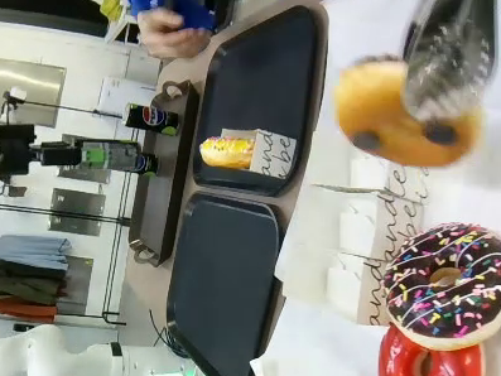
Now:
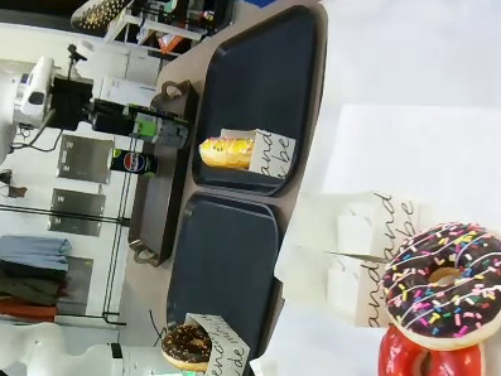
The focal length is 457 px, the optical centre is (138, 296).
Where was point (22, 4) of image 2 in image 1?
[22, 3]
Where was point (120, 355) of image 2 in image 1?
[120, 353]
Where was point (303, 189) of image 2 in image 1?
[304, 188]
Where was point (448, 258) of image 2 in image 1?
[449, 258]
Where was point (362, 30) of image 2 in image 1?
[363, 31]
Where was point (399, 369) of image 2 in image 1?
[399, 368]
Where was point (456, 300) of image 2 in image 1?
[456, 301]
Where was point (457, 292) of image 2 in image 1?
[458, 292]
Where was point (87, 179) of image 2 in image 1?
[87, 179]
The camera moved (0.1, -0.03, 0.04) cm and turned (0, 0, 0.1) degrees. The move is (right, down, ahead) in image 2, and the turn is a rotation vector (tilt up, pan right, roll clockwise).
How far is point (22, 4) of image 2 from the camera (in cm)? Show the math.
Same point in image 1: (22, 3)
Lens distortion: too large to triangulate
Estimated depth ≈ 349.0 cm
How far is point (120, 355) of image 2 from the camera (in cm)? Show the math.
Same point in image 1: (120, 353)
Lens distortion: small
With the camera's turn undone = (120, 353) rotated by (0, 0, -0.1) degrees = (120, 353)
Shift in y = 353 - 355 = -2 px, too small to triangulate
Estimated depth ≈ 113.9 cm
